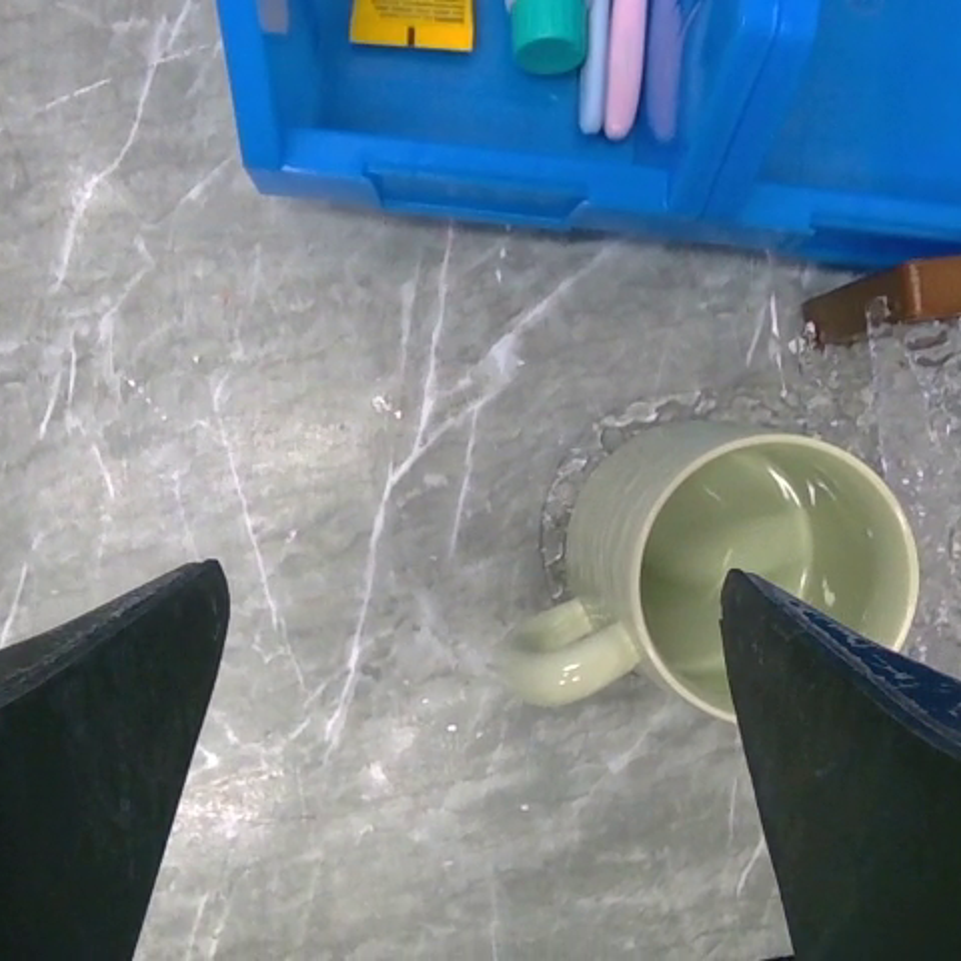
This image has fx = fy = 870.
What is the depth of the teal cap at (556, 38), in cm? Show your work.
Physical size ≈ 2.6 cm
Endpoints: (513, 38), (585, 38)
Apparent size = 585 - 513 = 72 px
Depth = focal length × physical size / apparent size = 870 × 2.6 / 72 = 31.4 cm
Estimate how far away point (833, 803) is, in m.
0.098
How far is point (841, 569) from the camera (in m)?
0.306
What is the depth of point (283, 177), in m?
0.286
